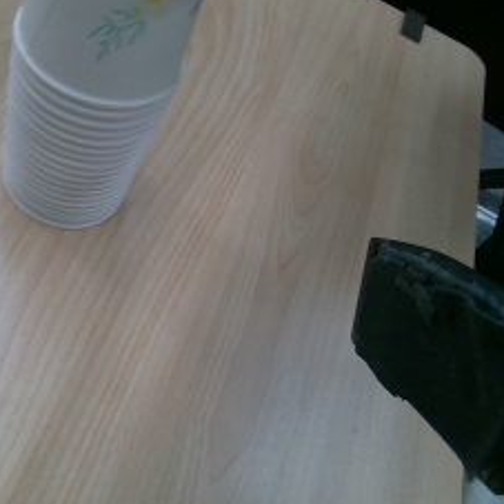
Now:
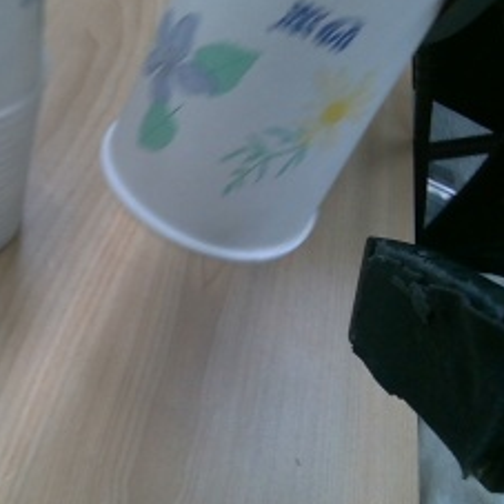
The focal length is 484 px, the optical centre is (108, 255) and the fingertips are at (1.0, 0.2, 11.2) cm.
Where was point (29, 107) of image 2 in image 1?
[167, 98]
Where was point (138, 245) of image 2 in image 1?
[224, 227]
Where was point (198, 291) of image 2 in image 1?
[274, 273]
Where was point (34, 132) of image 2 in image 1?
[162, 118]
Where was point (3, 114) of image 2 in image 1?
[149, 101]
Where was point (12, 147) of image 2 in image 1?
[146, 129]
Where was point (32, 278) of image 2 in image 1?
[133, 246]
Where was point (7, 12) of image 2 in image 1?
[180, 18]
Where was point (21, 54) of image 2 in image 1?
[176, 52]
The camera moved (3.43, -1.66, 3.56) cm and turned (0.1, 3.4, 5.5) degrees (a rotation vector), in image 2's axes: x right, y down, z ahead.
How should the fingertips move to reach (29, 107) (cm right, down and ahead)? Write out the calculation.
In image 1: (167, 98)
Lens distortion: small
Corrected for the turn = (167, 98) rotated by (-0.1, -3.4, -5.5) degrees = (123, 96)
Parallax in x = 123 - 29 = 94 px
Pixels from centre = 123 - 108 = 15 px
Depth = (focal length * move right - pixels from centre * move ahead) / parallax = (484 * 3.43 - 15 * 3.56) / 94 = (1660.12 - 53.4) / 94 = 1606.72 / 94 = 17.1 cm
Right of the camera = (x - centre x) * depth / focal length = (29 - 108) * 17.1 / 484 = -2.8 cm
Down from the camera = (y - centre y) * depth / focal length = (107 - 255) * 17.1 / 484 = -5.2 cm
From the fingertips = (right, down, depth) - fingertips = (-2.8, -5.2, 17.1) - (1.0, 0.2, 11.2) = (-3.8, -5.4, 5.9) cm
Between the fingers? no
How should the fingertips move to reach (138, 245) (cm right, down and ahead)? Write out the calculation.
In image 1: (224, 227)
Lens distortion: small
Corrected for the turn = (224, 227) rotated by (-0.1, -3.4, -5.5) degrees = (191, 219)
Parallax in x = 191 - 138 = 53 px
Pixels from centre = 191 - 108 = 83 px
Depth = (focal length * move right - pixels from centre * move ahead) / parallax = (484 * 3.43 - 83 * 3.56) / 53 = (1660.12 - 295.48) / 53 = 1364.64 / 53 = 25.7 cm
Right of the camera = (x - centre x) * depth / focal length = (138 - 108) * 25.7 / 484 = 1.6 cm
Down from the camera = (y - centre y) * depth / focal length = (245 - 255) * 25.7 / 484 = -0.5 cm
From the fingertips = (right, down, depth) - fingertips = (1.6, -0.5, 25.7) - (1.0, 0.2, 11.2) = (0.6, -0.7, 14.5) cm
Between the fingers? no
